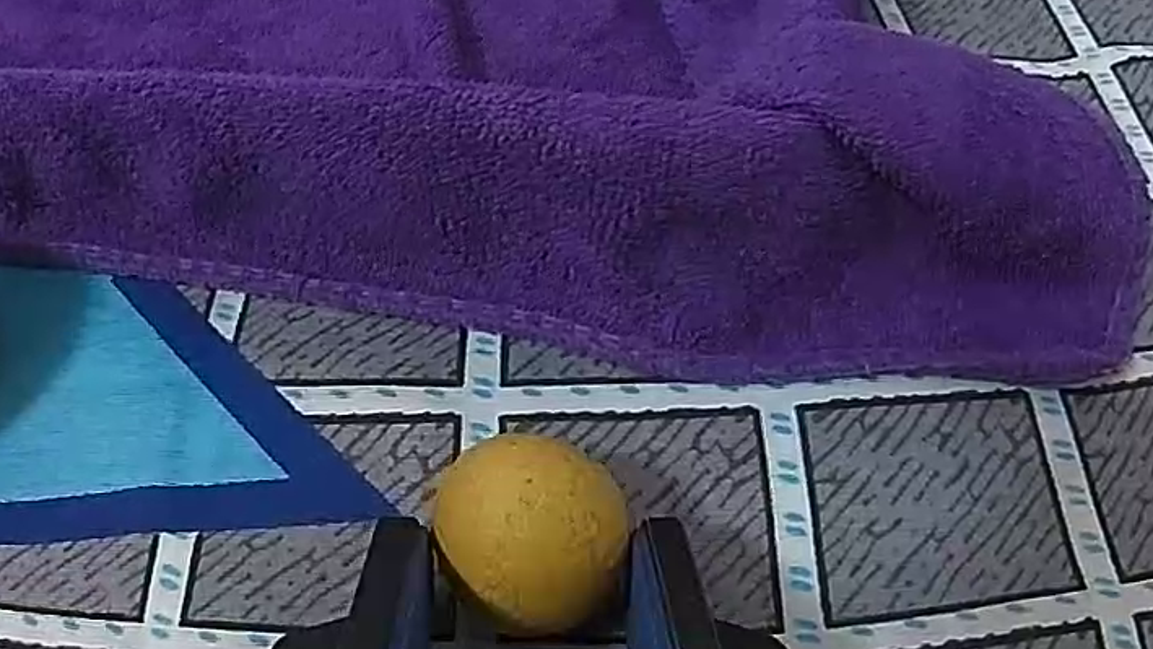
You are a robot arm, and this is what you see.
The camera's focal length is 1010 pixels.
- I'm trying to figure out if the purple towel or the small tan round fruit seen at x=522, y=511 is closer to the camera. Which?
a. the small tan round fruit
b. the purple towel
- a
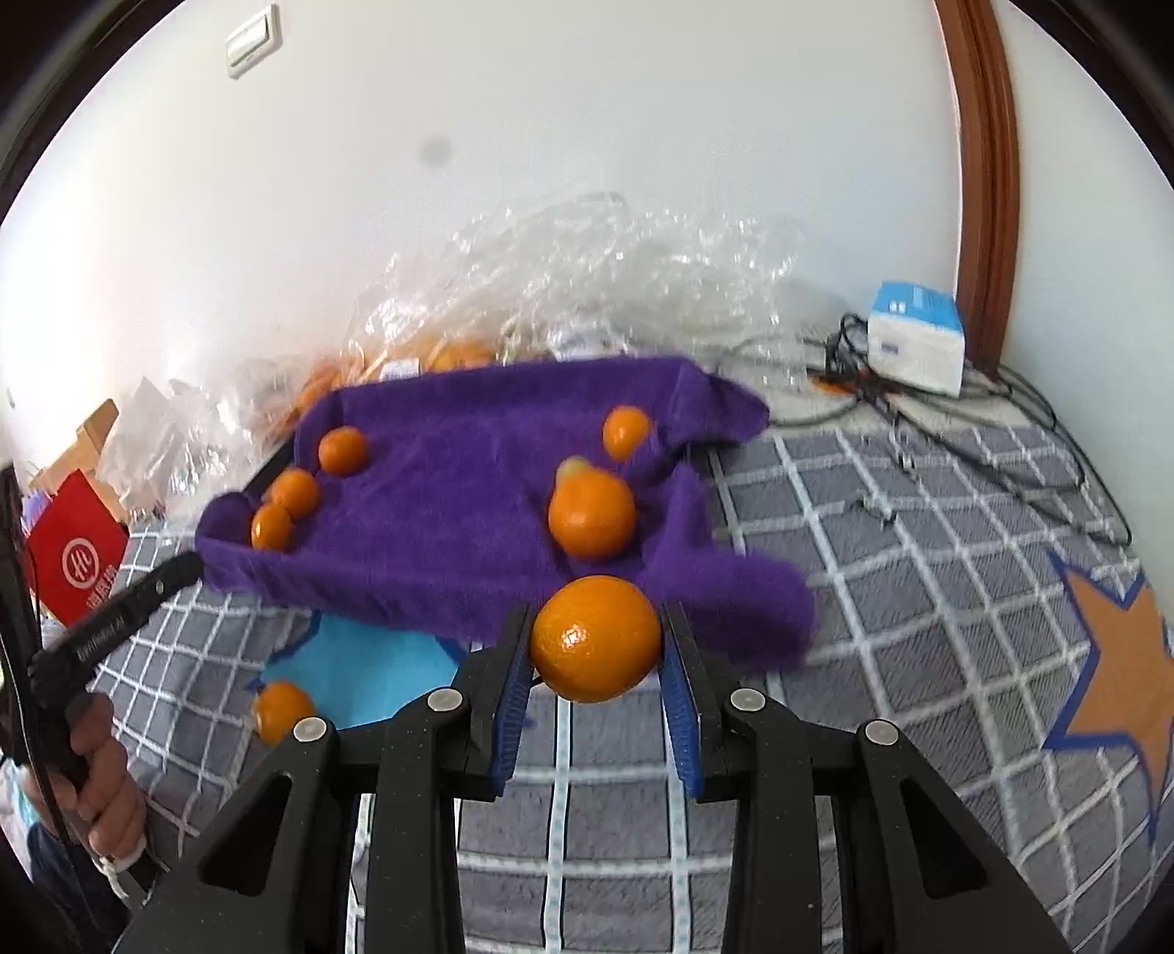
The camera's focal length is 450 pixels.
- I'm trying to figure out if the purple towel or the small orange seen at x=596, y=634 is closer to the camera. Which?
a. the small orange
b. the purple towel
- a
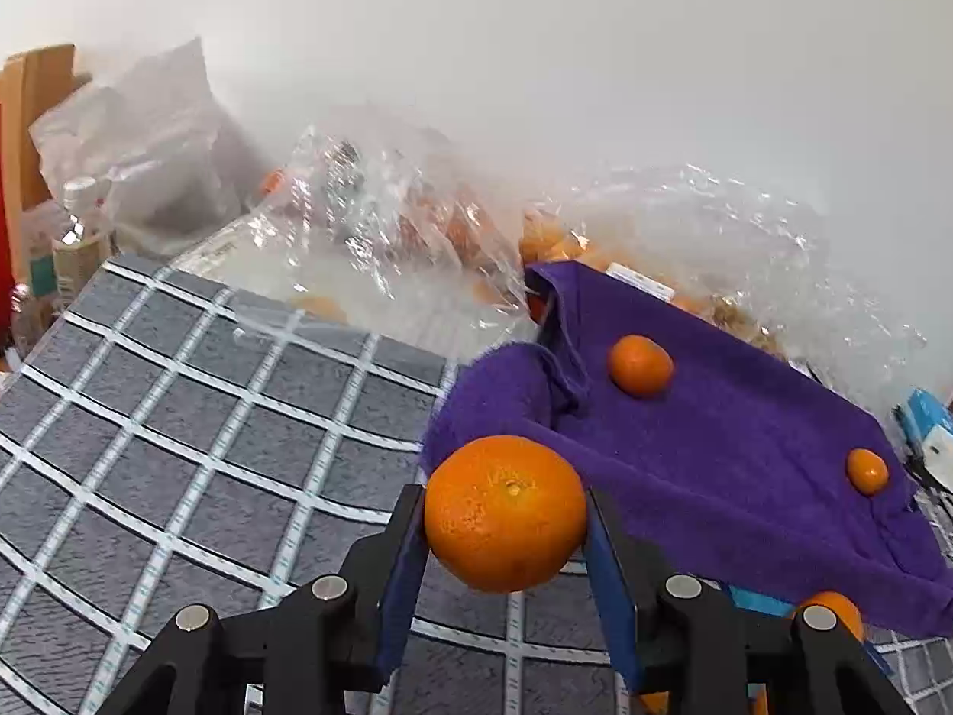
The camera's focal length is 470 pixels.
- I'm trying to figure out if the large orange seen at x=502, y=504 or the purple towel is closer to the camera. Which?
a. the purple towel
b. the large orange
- b
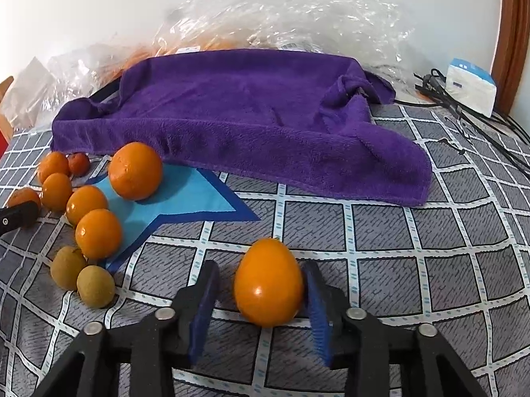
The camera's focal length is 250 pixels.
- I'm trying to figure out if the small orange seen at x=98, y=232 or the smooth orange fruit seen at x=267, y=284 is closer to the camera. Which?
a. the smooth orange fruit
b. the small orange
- a
